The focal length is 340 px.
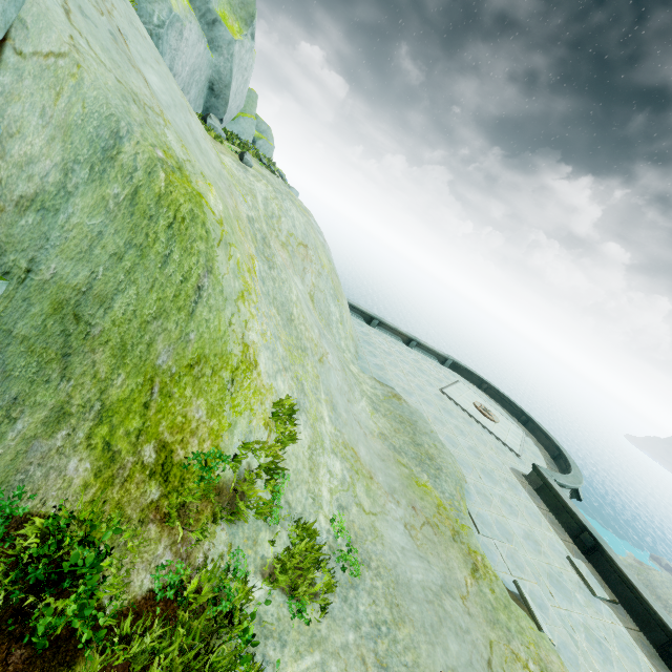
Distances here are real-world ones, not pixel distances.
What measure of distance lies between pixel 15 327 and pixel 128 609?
134 inches

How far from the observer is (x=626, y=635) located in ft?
34.8

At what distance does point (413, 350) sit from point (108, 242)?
24258mm

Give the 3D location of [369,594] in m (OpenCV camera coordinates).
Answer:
(0.61, 4.78, 6.20)

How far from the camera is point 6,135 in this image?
3439mm

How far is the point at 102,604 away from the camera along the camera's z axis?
3719mm

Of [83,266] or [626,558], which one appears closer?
[83,266]

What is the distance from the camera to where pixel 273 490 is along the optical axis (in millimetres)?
5602

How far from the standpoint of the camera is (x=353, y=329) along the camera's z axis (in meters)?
19.4

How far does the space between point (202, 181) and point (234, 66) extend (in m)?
15.0

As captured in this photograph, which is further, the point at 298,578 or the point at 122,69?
the point at 298,578

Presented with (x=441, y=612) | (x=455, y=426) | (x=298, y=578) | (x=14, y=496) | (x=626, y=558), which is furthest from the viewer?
(x=626, y=558)

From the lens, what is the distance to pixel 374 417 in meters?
12.2

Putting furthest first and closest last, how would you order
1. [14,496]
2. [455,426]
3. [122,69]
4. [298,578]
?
[455,426] > [298,578] > [122,69] > [14,496]

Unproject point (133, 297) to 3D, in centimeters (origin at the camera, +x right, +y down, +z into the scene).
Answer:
(-253, -48, 420)

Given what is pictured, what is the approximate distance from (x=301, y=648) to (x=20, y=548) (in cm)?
384

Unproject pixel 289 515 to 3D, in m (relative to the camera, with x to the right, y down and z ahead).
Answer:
(-0.85, 3.25, 6.10)

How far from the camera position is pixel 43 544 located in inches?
129

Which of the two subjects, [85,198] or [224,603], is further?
[224,603]

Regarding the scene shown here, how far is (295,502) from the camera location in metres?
6.37

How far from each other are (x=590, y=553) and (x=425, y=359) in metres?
14.8

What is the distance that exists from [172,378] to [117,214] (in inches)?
85.0

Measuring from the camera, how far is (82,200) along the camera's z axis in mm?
3857
